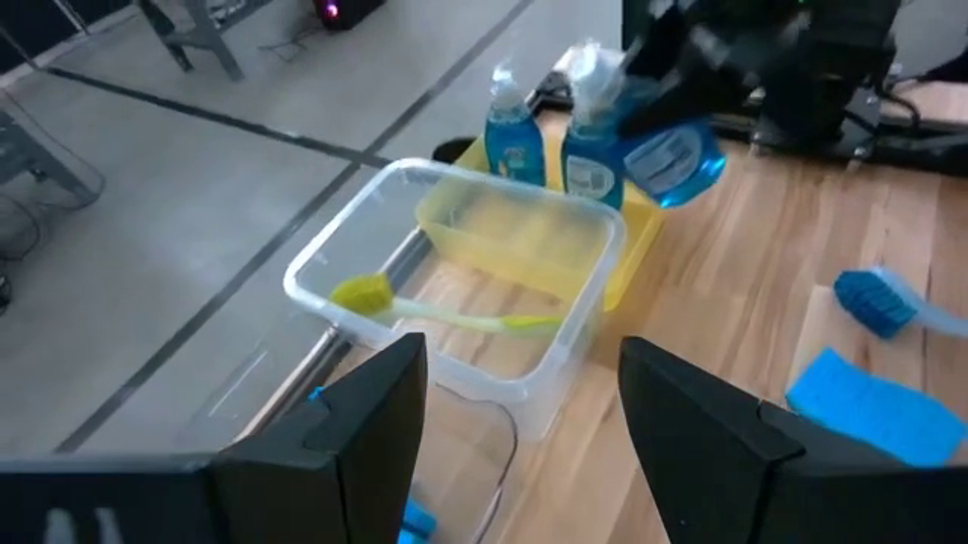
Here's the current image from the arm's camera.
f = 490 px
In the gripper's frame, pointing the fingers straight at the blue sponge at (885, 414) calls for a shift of 0.306 metres right and 0.180 metres down.
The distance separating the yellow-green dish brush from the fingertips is 0.358 metres.
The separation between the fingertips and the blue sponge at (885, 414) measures 0.422 metres.
